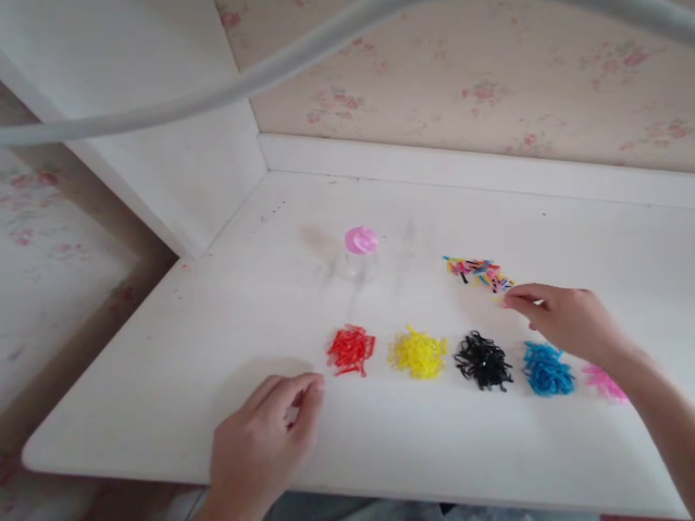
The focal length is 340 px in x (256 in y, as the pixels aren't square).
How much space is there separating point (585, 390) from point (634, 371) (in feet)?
0.453

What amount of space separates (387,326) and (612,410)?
0.279 meters

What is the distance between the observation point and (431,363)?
0.399 metres

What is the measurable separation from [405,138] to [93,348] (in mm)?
611

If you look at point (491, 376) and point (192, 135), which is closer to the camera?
point (491, 376)

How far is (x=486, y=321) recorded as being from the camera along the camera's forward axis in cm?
44.0

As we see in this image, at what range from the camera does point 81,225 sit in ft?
1.560

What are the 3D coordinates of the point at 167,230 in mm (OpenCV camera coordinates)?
(-220, -54, 479)

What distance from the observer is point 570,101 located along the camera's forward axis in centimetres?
42.4

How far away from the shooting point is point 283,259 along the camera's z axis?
21.34 inches

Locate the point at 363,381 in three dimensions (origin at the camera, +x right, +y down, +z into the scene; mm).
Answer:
(25, 178, 411)

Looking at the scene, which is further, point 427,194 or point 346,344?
point 427,194

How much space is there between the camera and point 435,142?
55.2 centimetres

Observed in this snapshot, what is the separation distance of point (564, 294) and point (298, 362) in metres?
0.317

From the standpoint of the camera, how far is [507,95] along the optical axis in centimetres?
43.9

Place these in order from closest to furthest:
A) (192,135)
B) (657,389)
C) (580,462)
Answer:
1. (657,389)
2. (580,462)
3. (192,135)

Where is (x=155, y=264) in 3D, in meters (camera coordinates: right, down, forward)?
(-0.308, 0.001, 0.642)

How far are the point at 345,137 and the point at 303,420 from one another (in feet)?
1.783

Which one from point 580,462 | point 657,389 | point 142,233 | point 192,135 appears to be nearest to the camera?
point 657,389

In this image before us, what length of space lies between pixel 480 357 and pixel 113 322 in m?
0.513

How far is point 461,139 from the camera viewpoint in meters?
0.536

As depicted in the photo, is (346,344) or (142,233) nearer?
(346,344)

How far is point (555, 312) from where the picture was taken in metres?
0.313
